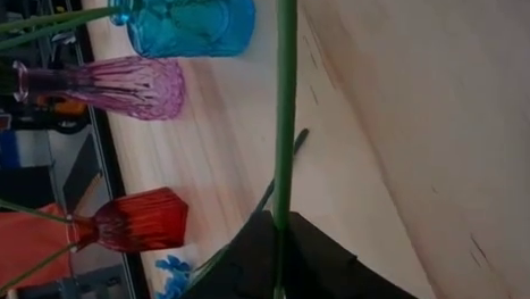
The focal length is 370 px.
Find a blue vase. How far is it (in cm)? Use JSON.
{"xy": [185, 15], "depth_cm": 25.3}
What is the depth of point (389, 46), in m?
0.20
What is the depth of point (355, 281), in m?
0.07
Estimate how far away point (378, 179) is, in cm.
21.0
